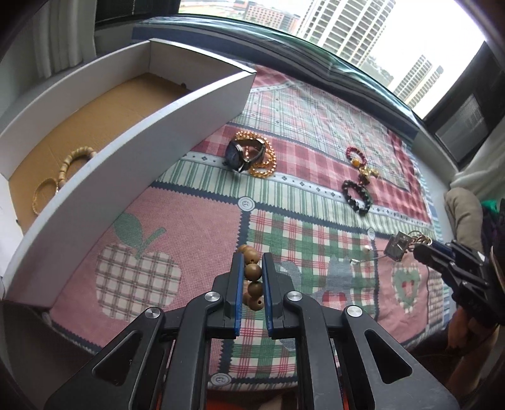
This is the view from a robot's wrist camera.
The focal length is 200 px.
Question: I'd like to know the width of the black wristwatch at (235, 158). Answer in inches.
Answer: 2.4 inches

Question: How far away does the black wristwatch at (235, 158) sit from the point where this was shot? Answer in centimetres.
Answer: 27.0 centimetres

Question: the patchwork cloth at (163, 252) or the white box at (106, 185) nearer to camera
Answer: the white box

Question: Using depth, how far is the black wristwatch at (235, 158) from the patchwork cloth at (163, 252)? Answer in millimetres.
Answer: 159 millimetres

